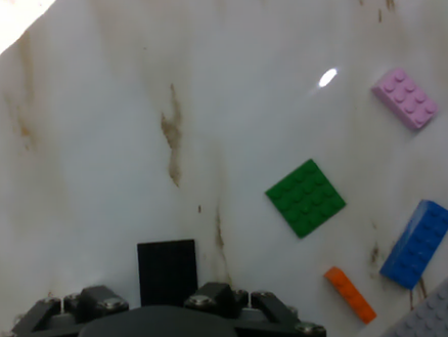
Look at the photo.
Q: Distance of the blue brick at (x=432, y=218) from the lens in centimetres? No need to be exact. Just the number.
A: 25
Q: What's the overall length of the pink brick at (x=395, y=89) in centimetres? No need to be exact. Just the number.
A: 3
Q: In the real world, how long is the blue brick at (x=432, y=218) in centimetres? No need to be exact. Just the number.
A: 5
